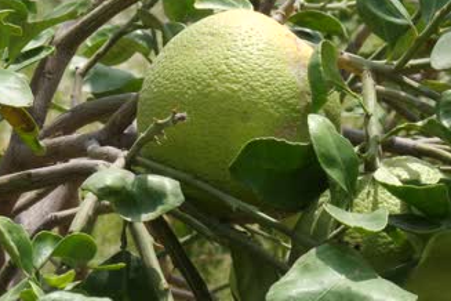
From the thin twig near (225, 199), how far is the unripe lemon near (226, 95)?
A. 13.8 cm B. 3.4 cm C. 5.4 cm D. 8.7 cm
C. 5.4 cm
Depth reading at the unripe lemon near (226, 95)?
A. 46.4 cm B. 81.0 cm
B. 81.0 cm
The surface at (247, 49) — depth?
A. 82.7 cm B. 145.9 cm
A. 82.7 cm
I need the actual distance from the surface at (247, 49) to the glossy leaf near (135, 193), not the on-screen one.
A. 6.0 cm B. 10.4 cm C. 17.9 cm D. 3.5 cm
B. 10.4 cm
Need depth of the thin twig near (225, 199) from the camera.
A. 36.1 cm B. 78.2 cm C. 367.2 cm D. 169.5 cm
B. 78.2 cm
Let me check the distance from the surface at (174, 147) to the surface at (197, 129). (in cm)
1.7 cm.
